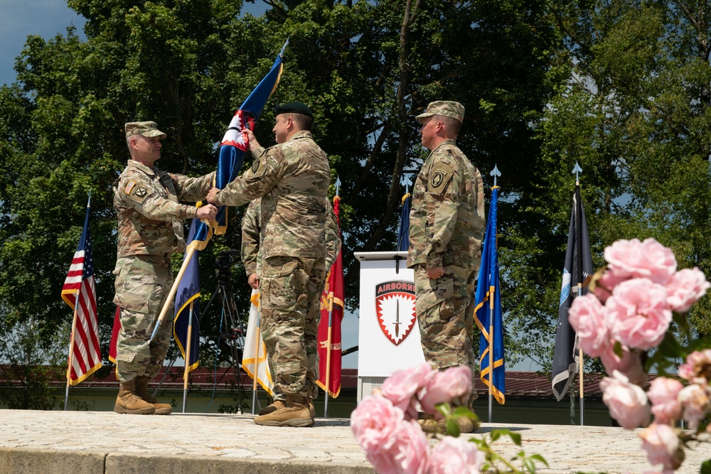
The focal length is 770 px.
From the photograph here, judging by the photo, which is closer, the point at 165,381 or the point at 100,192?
the point at 100,192

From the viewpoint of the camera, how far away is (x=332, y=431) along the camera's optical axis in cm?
484

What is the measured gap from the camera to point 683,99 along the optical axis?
17.3 metres

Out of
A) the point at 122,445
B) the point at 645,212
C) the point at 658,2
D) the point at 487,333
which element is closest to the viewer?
the point at 122,445

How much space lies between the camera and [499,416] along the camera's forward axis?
21.1 metres

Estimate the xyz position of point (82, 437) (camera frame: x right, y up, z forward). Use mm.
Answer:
(-1415, -1038, 4008)

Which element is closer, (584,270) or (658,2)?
(584,270)

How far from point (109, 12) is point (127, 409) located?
614 inches

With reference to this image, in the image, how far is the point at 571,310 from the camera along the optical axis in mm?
1342

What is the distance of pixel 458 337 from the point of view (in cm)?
499

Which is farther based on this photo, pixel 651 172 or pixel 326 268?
pixel 651 172

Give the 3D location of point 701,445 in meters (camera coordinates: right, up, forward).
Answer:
(1.83, -1.11, 4.09)

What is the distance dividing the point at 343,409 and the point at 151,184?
15783 millimetres

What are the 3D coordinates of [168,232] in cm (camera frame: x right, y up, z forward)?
(-155, 4, 642)

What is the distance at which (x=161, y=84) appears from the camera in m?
17.3

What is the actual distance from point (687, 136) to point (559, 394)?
440 inches

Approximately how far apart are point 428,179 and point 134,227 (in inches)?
102

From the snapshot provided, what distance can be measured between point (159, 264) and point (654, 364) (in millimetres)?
5511

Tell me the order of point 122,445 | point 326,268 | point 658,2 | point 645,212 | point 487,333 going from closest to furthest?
point 122,445
point 326,268
point 487,333
point 645,212
point 658,2

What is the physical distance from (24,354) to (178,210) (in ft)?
64.6

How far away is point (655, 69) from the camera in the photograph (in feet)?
59.6

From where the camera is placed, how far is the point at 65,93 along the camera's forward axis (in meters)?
18.8

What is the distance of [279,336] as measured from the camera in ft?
17.3
